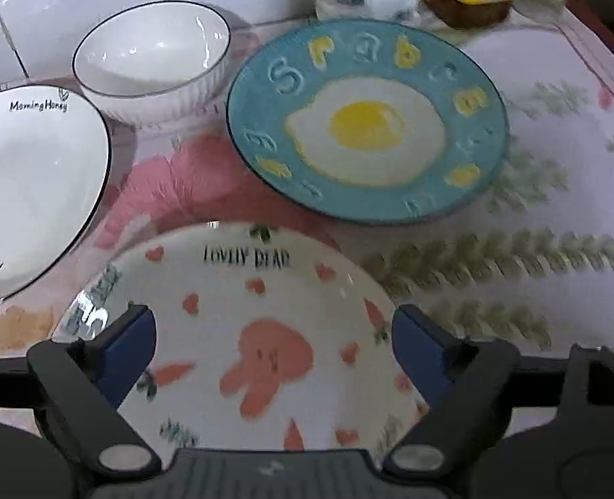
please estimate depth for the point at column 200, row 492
5.7 cm, roughly.
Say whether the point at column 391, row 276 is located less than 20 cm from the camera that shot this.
no
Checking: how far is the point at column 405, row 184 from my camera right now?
Estimated at 35.0 cm.
